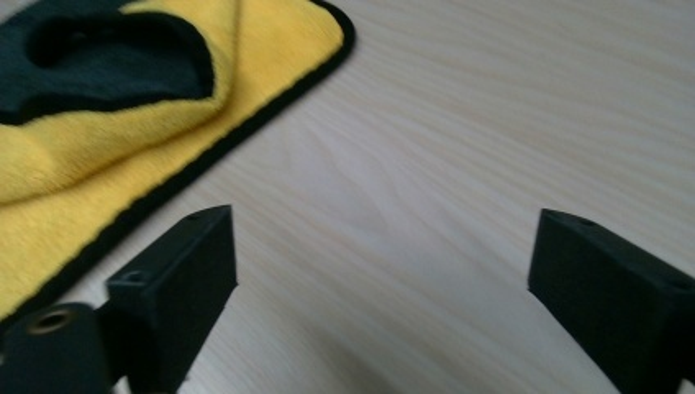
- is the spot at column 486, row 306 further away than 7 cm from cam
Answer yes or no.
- Yes.
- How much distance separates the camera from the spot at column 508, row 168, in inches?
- The camera is 6.7 in from the spot at column 508, row 168.
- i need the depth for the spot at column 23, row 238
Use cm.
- Somewhere near 15.7 cm.
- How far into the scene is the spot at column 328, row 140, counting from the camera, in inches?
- 7.2 in.
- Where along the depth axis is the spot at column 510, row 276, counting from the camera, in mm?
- Its depth is about 145 mm.
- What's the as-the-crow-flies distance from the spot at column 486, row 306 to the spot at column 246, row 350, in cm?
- Just about 9.4 cm.
